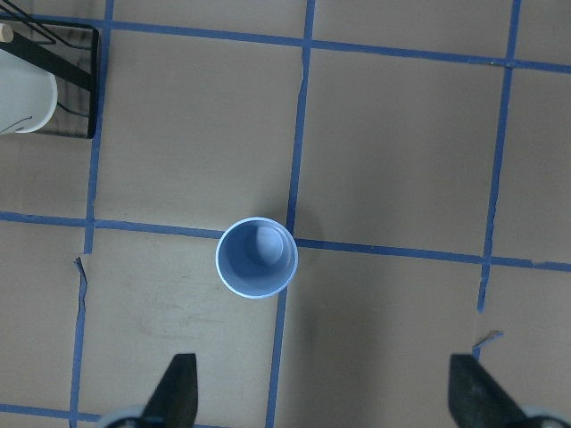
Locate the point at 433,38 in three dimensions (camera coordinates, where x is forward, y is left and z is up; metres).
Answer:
(0.493, -0.173, 0.211)

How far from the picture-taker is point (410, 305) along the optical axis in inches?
19.71

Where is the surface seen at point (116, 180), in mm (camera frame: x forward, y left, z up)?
(497, 206, 42)

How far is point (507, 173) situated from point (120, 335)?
19.90 inches

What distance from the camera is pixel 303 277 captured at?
1.641ft

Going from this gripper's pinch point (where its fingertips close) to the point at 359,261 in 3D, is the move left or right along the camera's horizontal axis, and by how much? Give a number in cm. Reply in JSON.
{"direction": "right", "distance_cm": 7.5}

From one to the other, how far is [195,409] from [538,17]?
568mm

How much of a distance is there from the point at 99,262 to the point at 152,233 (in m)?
0.073

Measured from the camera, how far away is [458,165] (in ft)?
1.630

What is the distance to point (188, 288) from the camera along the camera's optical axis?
500 mm

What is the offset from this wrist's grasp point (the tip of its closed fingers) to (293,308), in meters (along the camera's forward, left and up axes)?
(0.341, 0.005, -0.055)

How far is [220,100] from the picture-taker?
49.4cm

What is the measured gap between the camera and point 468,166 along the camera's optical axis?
497mm

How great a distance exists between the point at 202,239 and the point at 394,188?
0.783 ft

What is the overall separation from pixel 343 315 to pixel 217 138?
0.857ft

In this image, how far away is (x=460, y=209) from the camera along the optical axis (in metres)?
0.498

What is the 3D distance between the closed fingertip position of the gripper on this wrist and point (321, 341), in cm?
35.6

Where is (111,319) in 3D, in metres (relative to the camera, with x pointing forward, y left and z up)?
(0.500, 0.213, -0.126)

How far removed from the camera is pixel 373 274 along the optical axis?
1.639ft

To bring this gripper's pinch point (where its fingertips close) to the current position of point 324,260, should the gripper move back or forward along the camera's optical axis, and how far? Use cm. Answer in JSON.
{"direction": "forward", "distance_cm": 33.9}

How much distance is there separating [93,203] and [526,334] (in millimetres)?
548

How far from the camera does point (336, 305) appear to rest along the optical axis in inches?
19.71
